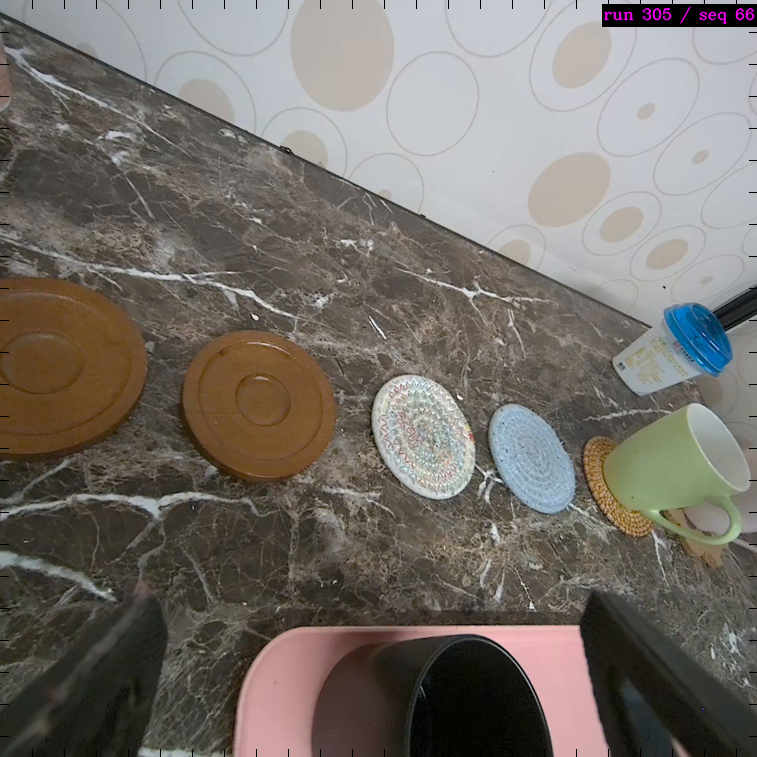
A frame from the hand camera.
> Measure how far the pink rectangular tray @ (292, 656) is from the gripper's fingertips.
0.181 m
